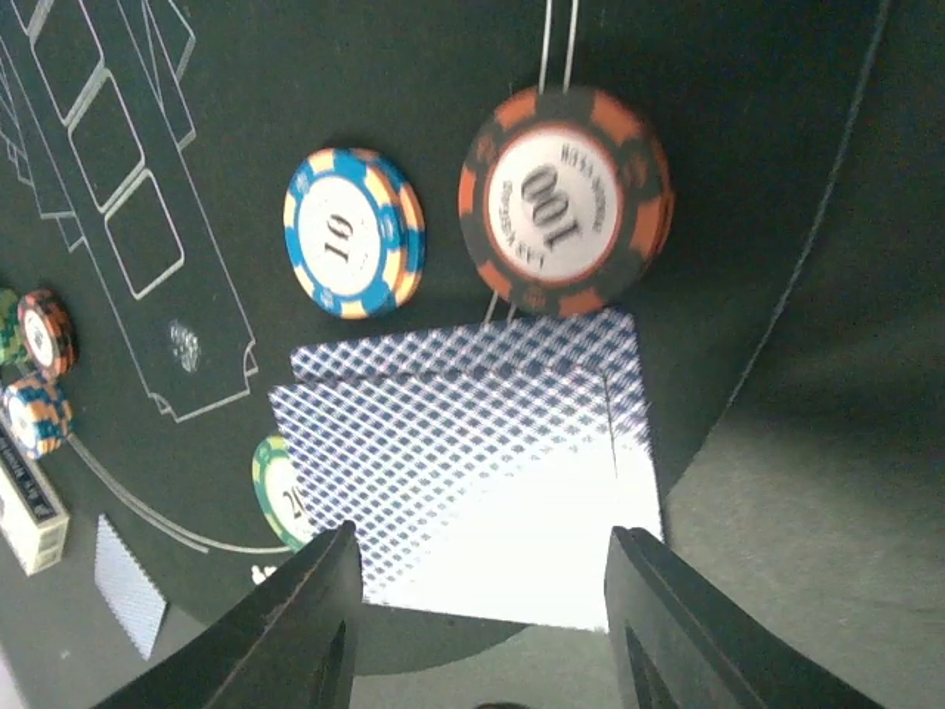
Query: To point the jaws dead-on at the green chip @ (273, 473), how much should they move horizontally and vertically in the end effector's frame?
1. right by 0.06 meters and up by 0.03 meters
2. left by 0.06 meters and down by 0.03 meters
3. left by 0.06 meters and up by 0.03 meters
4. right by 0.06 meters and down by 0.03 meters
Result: 2
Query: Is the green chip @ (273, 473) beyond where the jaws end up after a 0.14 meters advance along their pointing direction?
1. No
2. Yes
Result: 1
